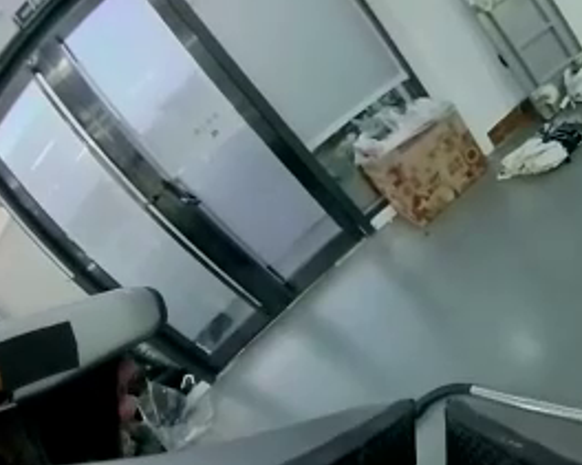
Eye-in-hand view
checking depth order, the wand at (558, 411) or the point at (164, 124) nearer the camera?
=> wand at (558, 411)
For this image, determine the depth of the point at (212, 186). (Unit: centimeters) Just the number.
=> 221.2
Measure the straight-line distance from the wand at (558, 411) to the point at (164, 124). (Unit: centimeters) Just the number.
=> 235.0
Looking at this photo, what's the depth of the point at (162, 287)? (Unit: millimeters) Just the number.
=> 2371
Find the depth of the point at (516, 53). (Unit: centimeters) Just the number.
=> 160.4
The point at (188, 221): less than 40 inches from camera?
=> no
